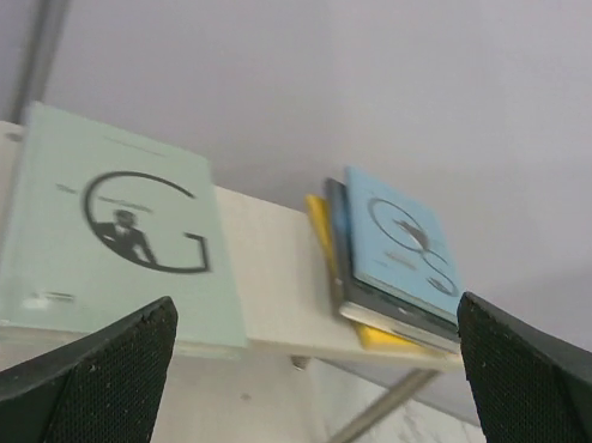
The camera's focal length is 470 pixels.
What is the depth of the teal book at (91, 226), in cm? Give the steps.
Actual size ≈ 14.7 cm
Edges: (8, 220), (224, 238)
Apparent size = √((224 − 8)² + (238 − 220)²) = 217 px
Depth = focal length × actual size ÷ apparent size = 470 × 14.7 ÷ 217 = 31.8 cm
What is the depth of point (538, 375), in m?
0.092
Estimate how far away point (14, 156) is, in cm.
37.6
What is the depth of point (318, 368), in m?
0.894
